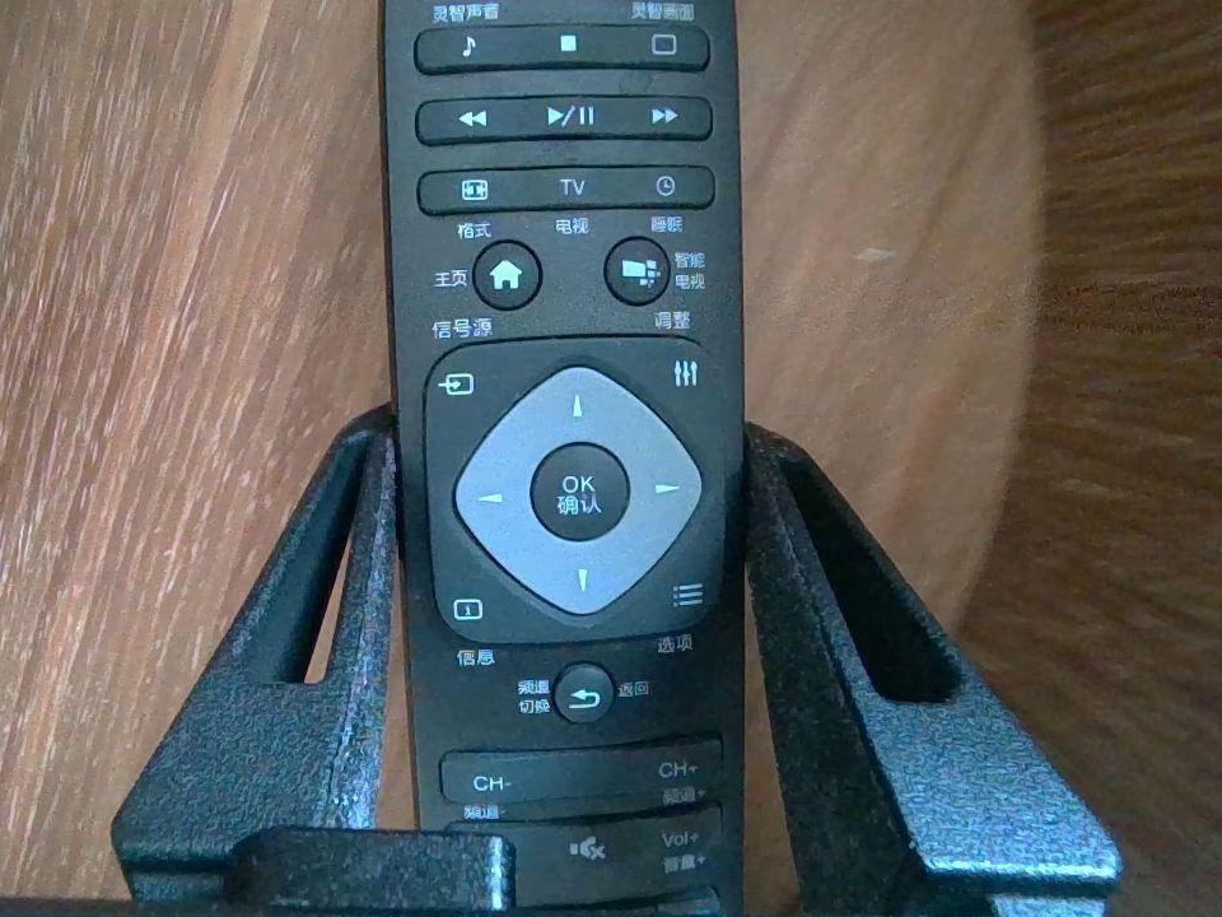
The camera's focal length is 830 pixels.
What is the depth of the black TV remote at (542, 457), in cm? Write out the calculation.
Physical size ≈ 4.2 cm
Opposite edges: (400, 461), (741, 452)
Apparent size = √((741 - 400)² + (461 - 452)²) = 341 px
Distance = focal length · physical size / apparent size = 830 · 4.2 / 341 = 10.2 cm
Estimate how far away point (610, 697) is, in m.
0.104
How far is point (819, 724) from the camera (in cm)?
7.8
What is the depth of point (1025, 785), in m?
0.064
